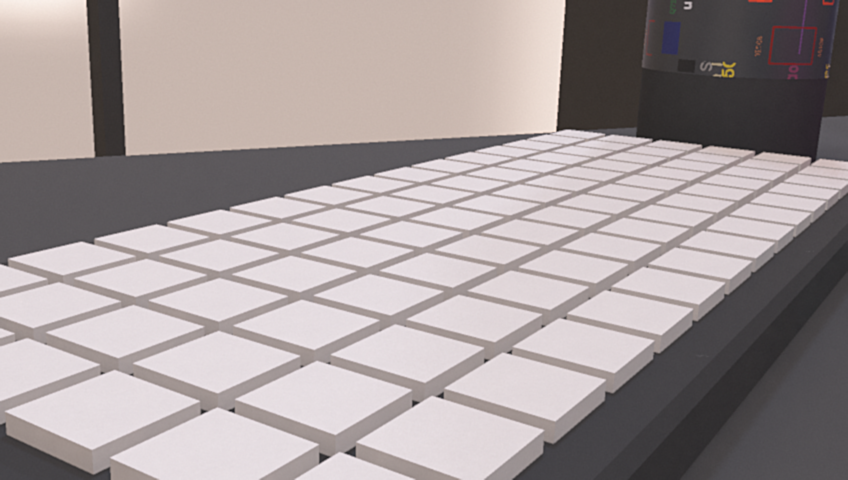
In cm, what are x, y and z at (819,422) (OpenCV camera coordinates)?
(6.6, 3.1, 15.5)

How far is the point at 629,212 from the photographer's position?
9.20 inches

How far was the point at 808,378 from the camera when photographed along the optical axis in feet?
0.570

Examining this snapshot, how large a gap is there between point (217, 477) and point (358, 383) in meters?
0.029

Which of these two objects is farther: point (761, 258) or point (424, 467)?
point (761, 258)

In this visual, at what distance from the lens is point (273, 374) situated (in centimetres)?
12.7

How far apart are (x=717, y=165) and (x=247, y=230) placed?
167 millimetres

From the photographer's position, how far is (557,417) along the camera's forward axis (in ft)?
0.376

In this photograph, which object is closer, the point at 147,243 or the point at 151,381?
the point at 151,381

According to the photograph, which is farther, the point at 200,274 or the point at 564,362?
the point at 200,274

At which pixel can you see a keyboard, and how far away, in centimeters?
(500,420), 11.3 centimeters

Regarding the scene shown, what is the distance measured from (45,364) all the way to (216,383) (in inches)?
0.95

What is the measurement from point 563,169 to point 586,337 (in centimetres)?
15.1

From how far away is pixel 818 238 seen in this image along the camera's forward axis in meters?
0.222

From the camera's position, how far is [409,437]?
10.8cm

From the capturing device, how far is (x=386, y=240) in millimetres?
194

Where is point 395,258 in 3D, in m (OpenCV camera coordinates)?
(-0.006, 0.004, 0.182)

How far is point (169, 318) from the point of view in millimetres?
144
